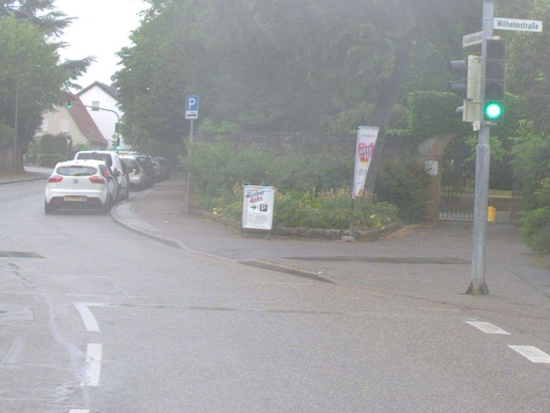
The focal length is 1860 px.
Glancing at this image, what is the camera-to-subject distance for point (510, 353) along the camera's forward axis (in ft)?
55.1

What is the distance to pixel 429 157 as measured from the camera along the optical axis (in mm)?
48213

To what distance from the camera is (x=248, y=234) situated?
38615 millimetres

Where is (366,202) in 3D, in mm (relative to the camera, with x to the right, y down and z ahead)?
(2004, -80, 40569)

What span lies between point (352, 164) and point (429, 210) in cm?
243

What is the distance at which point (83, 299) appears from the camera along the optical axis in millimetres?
20828

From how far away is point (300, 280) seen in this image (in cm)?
2634

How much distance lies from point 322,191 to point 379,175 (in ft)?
12.4

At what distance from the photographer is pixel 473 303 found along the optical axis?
75.9ft

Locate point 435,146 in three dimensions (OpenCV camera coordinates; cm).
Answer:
(420, -155, 4846)

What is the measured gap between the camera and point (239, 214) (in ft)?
144

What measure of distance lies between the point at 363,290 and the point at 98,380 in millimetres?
12262

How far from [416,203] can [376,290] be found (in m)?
21.7

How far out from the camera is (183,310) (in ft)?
64.9

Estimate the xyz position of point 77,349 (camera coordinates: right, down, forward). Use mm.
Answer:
(-1624, 1164, 15320)

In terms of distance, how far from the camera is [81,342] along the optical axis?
16.4 meters

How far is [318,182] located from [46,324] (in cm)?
2864
